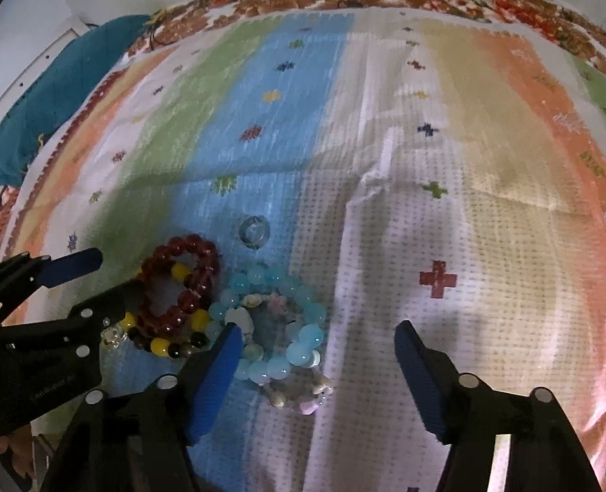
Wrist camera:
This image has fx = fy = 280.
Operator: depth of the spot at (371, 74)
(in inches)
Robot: about 8.8 in
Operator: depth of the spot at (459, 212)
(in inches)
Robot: about 5.6 in
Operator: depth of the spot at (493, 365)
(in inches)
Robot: about 4.1 in
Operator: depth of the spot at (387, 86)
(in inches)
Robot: about 8.3 in
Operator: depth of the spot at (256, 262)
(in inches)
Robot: about 6.3 in
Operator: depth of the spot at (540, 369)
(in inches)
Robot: about 3.8 in
